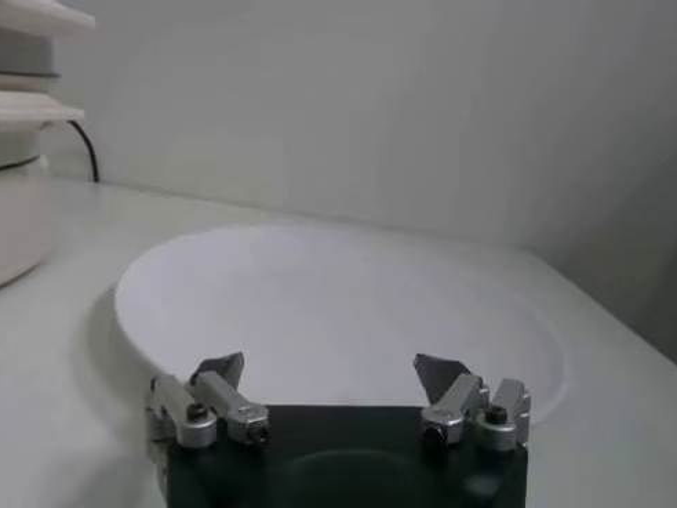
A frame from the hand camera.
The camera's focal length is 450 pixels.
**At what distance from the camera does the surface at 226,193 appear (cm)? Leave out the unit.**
64.1

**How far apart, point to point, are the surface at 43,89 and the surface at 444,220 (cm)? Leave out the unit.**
50.3

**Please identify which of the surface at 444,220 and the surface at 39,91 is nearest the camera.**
surface at 39,91

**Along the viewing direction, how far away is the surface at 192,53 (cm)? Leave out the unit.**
57.6

